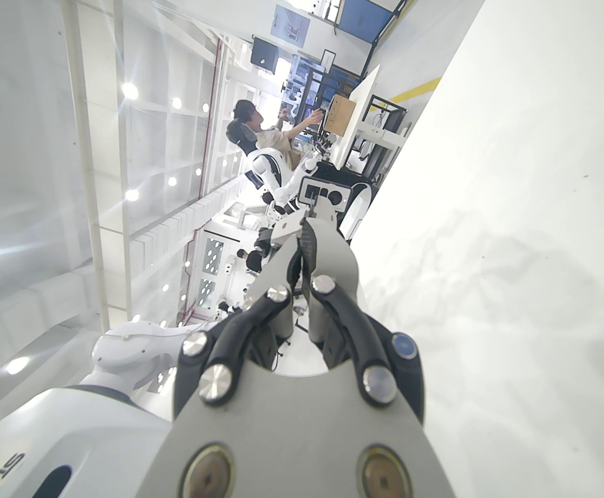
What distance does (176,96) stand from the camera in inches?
130.74

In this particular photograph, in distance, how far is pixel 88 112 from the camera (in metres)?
2.192

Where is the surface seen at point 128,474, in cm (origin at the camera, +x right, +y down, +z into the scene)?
(-25.4, 32.5, 27.7)

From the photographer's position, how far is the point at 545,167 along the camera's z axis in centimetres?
18.7

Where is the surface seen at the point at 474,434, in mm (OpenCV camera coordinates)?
(133, 170, 177)

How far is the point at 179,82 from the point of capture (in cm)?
329.8

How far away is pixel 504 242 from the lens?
20.3cm

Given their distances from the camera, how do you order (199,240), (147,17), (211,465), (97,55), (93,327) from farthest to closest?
(199,240)
(93,327)
(147,17)
(97,55)
(211,465)

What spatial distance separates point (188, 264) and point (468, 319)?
574.5cm

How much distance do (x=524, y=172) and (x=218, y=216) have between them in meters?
5.661

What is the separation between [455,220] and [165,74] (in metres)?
4.231

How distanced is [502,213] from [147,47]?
13.257ft

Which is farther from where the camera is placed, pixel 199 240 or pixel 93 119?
pixel 199 240

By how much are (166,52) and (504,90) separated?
4.181 metres

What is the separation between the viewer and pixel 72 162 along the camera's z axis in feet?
7.826

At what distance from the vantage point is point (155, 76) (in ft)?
9.348

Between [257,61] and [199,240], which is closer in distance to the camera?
[257,61]

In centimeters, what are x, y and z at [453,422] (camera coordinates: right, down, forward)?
(12.8, 17.7, 19.6)

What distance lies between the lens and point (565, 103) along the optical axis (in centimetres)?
18.6

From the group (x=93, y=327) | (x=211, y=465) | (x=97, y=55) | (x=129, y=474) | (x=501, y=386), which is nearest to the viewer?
(x=211, y=465)

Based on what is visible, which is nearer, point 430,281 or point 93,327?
point 430,281

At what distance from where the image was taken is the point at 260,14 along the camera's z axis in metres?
3.201

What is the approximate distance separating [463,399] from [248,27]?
15.139ft
